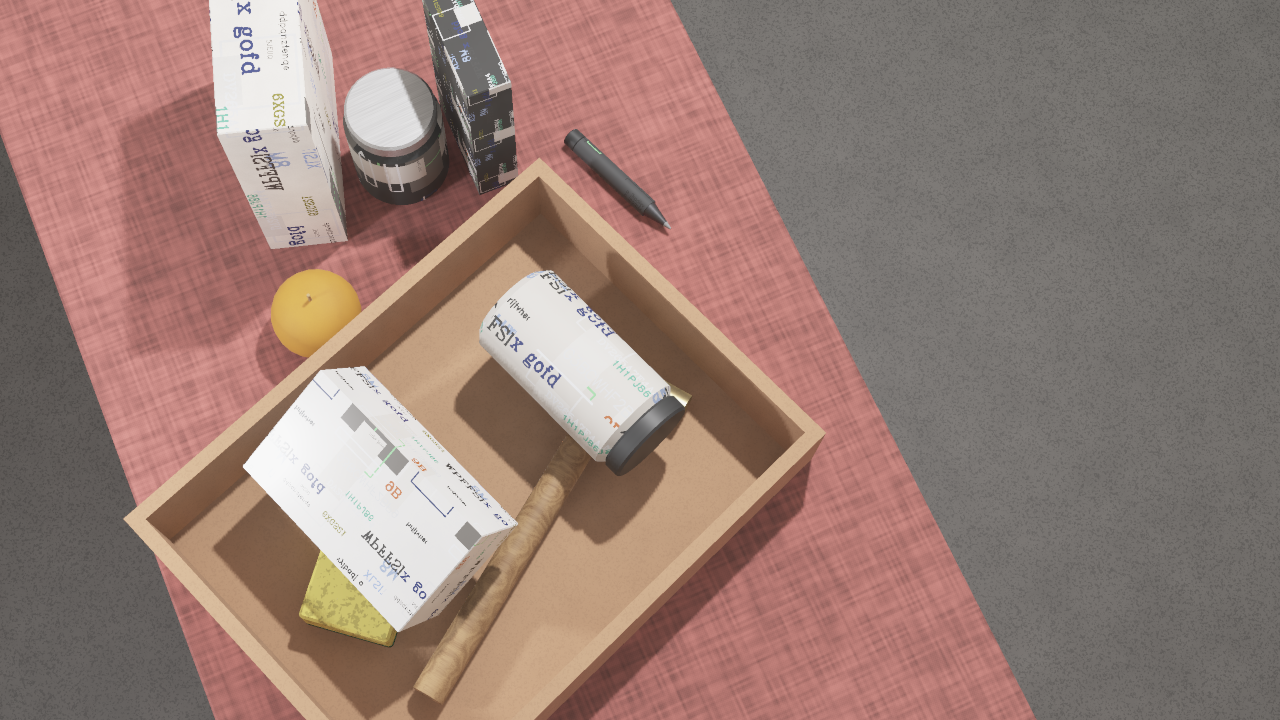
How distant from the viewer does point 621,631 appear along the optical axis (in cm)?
113.7

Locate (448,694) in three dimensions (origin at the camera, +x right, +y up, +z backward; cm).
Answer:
(-13.7, -23.9, -117.6)

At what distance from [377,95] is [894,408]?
87.8cm

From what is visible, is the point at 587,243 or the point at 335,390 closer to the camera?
the point at 335,390

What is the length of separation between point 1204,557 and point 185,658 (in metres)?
1.142

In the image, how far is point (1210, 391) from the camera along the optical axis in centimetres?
192.8

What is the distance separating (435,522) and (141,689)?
815 mm

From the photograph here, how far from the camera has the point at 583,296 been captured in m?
1.288

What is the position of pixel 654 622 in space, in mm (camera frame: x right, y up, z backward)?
(11, -194, -1214)

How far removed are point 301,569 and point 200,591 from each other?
3.77 inches

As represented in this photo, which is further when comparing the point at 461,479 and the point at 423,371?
the point at 423,371

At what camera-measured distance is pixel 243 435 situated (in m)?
1.172

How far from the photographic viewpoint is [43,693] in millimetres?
1770

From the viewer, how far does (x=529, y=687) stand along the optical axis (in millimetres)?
1194

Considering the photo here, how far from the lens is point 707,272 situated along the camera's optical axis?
1.301m

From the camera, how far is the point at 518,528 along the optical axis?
1.204m

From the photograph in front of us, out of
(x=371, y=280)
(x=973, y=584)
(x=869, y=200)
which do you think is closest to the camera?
(x=371, y=280)
